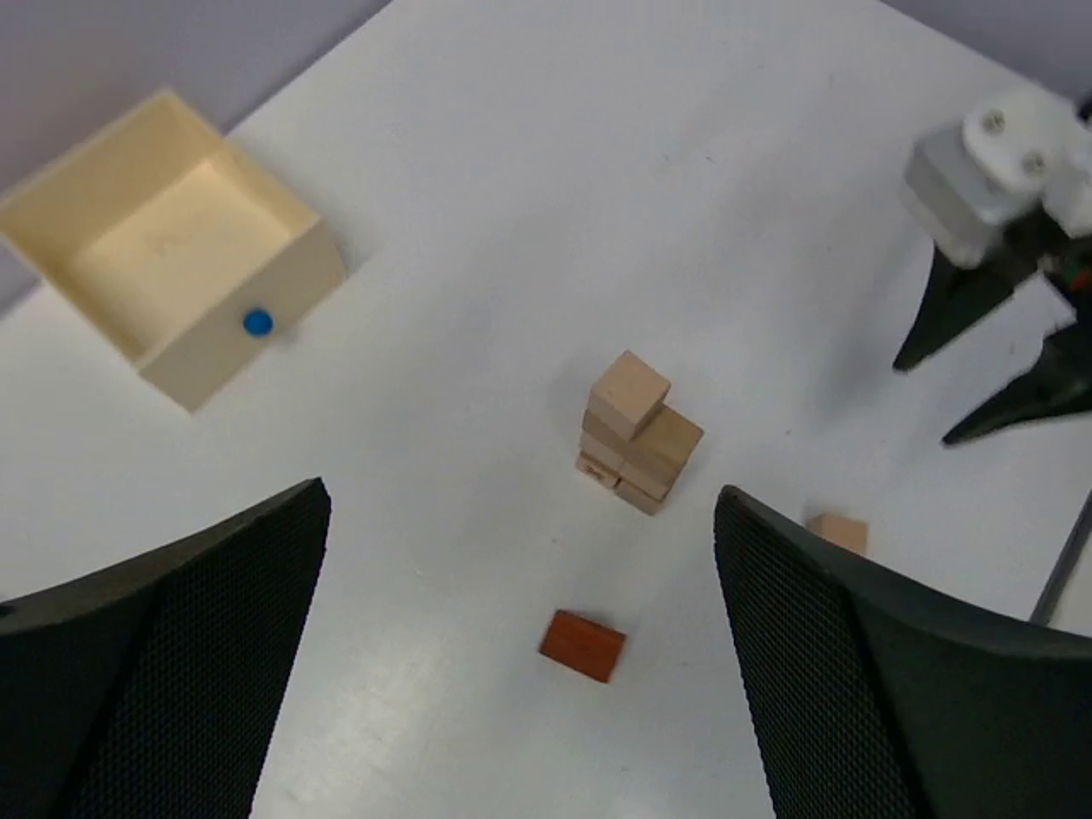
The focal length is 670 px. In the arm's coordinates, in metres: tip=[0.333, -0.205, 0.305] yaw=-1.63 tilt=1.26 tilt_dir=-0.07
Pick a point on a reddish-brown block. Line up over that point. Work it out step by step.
Reddish-brown block: at (577, 644)
Going straight down, the gripper lands at: (519, 612)
Offset right in the picture ~ 0.036 m
Offset up in the picture ~ -0.019 m
Picture right, in the arm's axes = (cos(yaw), sin(yaw)) = (cos(-1.63), sin(-1.63)) = (-0.059, -0.998)
Picture up, in the arm's axes = (-sin(yaw), cos(yaw)) = (0.998, -0.059)
Move = offset right * picture right + offset up * picture up = 0.036 * (-0.059, -0.998) + (-0.019) * (0.998, -0.059) = (-0.021, -0.035) m
New position = tip + move = (0.333, -0.205) + (-0.021, -0.035) = (0.312, -0.240) m
Length of the move = sqrt((-0.021)**2 + (-0.035)**2) = 0.041 m
Already lined up (within 0.02 m)? 0.041 >= 0.02, so no
